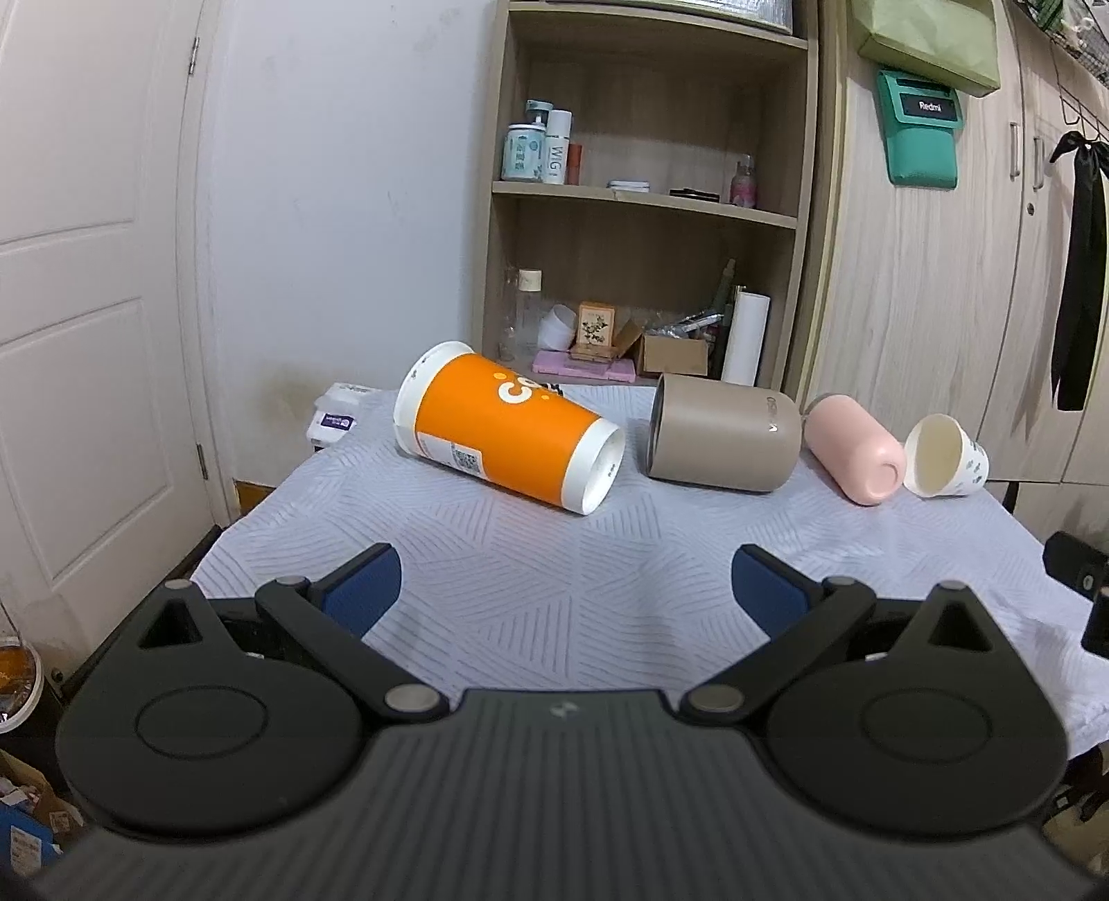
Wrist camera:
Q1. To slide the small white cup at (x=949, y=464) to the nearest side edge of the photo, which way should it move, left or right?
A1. Right.

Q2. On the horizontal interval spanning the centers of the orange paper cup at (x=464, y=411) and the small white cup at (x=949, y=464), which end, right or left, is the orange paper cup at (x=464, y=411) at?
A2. Left.

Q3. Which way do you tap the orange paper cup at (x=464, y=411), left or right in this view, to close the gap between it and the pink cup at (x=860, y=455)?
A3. Right.

